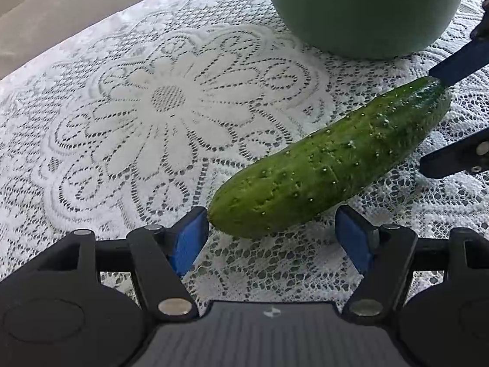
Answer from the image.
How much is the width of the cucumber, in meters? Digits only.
0.035
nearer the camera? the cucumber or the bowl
cucumber
